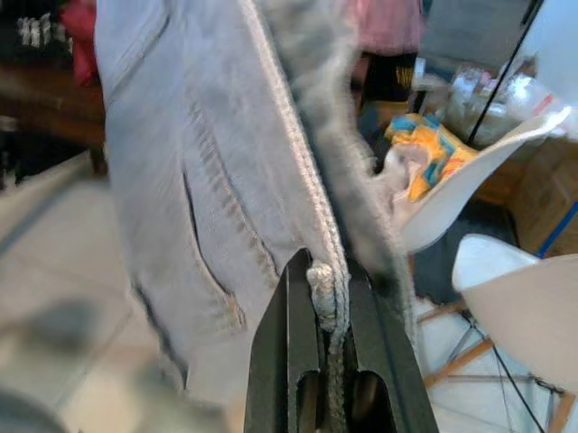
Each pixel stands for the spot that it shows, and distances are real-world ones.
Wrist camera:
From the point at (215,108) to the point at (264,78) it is 4.4 centimetres.
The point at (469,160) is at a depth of 65.4 centimetres.
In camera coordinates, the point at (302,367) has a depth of 6.6 centimetres.
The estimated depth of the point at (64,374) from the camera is 87.8 centimetres.
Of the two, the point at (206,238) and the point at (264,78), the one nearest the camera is the point at (264,78).
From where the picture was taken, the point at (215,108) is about 14.4 centimetres away.
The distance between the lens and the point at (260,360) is 7.0 centimetres.
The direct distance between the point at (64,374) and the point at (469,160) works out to 102.6 centimetres.
